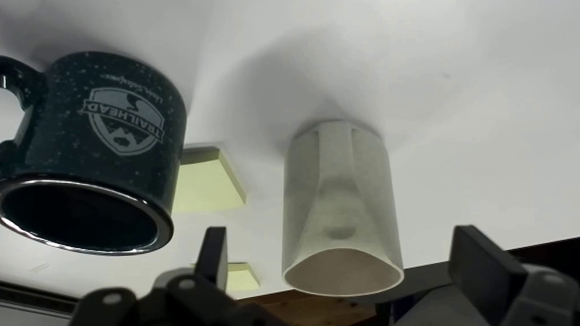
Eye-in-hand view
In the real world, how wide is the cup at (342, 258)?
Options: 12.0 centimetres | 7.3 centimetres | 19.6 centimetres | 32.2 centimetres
7.3 centimetres
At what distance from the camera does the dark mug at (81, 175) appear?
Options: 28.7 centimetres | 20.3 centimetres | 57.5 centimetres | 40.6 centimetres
20.3 centimetres
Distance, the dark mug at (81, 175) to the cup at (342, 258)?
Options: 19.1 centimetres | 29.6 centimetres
19.1 centimetres
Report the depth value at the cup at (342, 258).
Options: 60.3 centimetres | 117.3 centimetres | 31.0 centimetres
31.0 centimetres
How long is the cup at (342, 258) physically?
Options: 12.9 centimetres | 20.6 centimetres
12.9 centimetres
